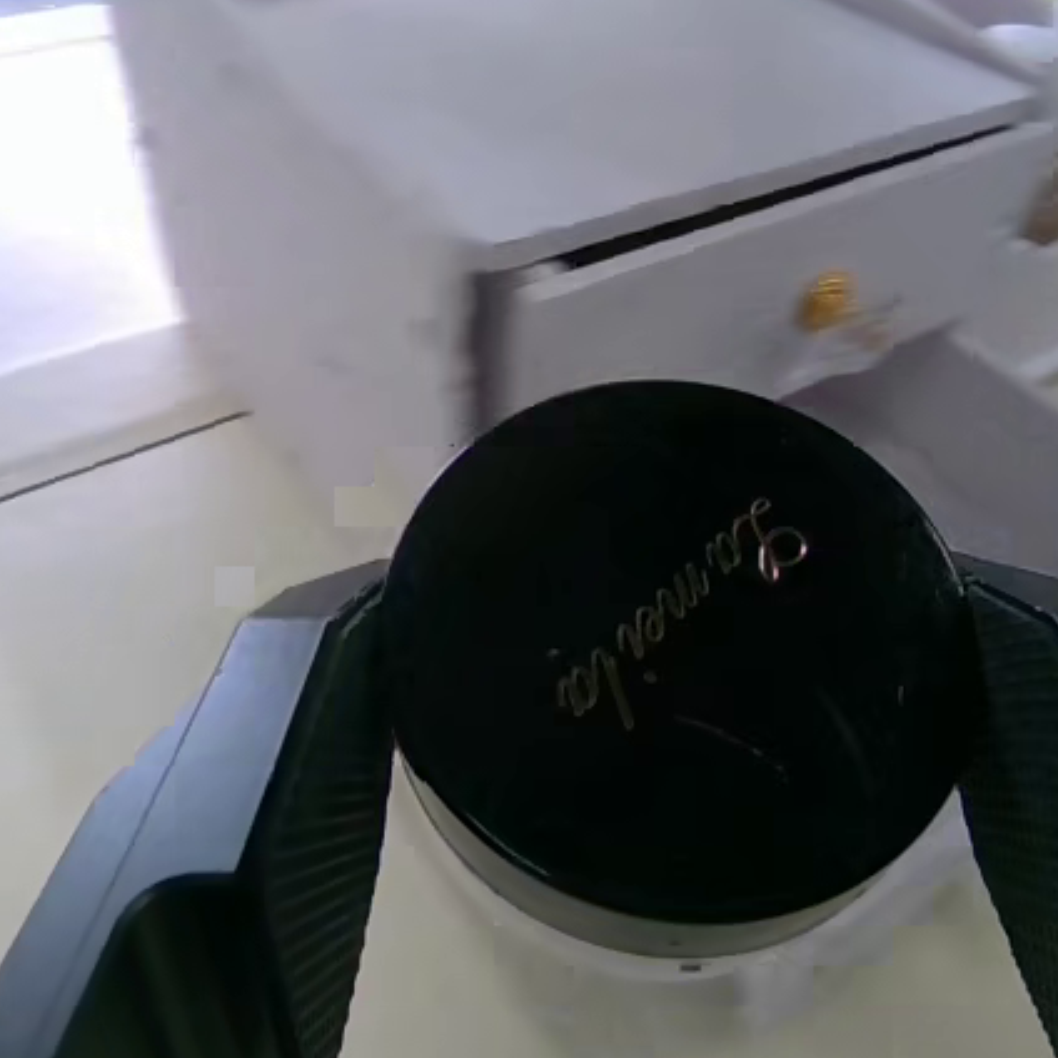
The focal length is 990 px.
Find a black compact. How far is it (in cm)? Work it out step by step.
Pixel: (677, 662)
Opposite edges: (656, 383), (656, 954)
Span in pixels = 954 - 383 = 571 px
Real span ≈ 4.9 cm
Depth = focal length · real span / span in pixels = 990 · 4.9 / 571 = 8.5 cm
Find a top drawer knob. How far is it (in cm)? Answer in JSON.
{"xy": [832, 298], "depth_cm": 20.3}
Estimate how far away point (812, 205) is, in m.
0.189
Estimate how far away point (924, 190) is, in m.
0.208
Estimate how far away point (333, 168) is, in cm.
17.6
